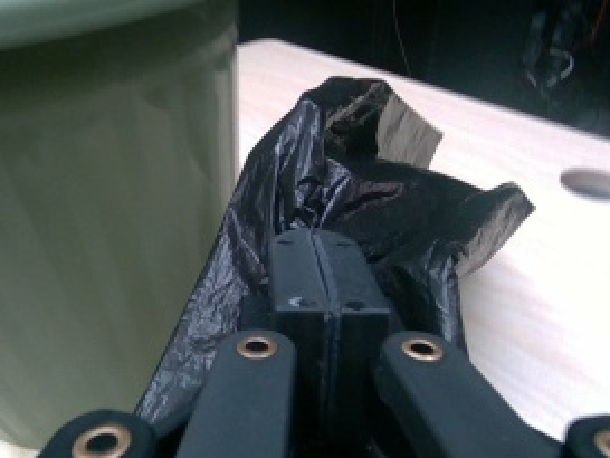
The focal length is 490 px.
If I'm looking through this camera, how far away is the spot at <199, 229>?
18.4cm.
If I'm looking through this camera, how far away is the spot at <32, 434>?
20.2cm.
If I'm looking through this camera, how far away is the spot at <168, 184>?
15.9cm.
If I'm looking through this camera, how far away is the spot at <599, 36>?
191.7cm.
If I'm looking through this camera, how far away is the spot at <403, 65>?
175.0cm.
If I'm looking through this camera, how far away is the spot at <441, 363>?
6.8cm.
